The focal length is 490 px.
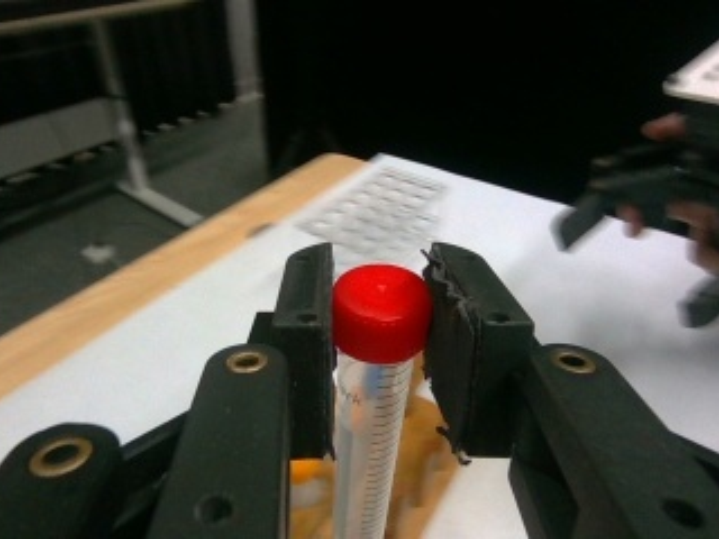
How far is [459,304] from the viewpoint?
82 millimetres

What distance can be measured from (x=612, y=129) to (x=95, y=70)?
77.64 inches

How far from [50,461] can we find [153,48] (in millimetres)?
2564

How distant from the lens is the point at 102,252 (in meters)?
1.559

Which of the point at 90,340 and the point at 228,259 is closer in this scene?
the point at 90,340

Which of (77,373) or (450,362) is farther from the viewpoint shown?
(77,373)

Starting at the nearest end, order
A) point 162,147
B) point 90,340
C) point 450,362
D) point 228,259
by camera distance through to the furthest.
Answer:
point 450,362
point 90,340
point 228,259
point 162,147

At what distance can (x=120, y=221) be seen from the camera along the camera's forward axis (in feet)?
5.713

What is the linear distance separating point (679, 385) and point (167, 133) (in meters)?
2.490

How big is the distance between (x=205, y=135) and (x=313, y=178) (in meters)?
1.885

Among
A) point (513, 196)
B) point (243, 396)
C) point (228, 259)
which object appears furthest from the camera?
point (513, 196)

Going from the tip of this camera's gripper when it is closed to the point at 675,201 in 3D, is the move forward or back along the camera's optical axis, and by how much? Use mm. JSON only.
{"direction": "forward", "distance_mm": 206}

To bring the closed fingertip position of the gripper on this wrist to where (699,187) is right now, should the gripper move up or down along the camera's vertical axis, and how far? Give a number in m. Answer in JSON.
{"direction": "up", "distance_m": 0.058}

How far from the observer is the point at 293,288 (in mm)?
85

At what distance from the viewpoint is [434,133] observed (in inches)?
48.93

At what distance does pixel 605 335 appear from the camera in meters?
0.449

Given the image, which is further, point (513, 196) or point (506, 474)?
point (513, 196)

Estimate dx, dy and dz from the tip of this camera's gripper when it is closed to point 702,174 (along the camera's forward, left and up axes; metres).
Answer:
(0.191, -0.203, 0.066)

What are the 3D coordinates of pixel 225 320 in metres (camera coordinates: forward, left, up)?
(0.449, 0.125, -0.047)

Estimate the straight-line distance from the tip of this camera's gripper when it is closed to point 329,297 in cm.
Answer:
3.1

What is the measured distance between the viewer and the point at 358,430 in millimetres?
113

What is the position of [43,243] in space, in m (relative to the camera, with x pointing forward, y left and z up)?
(1.615, 1.086, 0.089)

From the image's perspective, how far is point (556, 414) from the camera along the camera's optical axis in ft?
0.206

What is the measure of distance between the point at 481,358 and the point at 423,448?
0.281 metres

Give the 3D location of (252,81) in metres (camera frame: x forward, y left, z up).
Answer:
(2.823, 0.628, 1.098)

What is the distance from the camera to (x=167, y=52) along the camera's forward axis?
2.269 metres

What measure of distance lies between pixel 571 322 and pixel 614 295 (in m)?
0.069
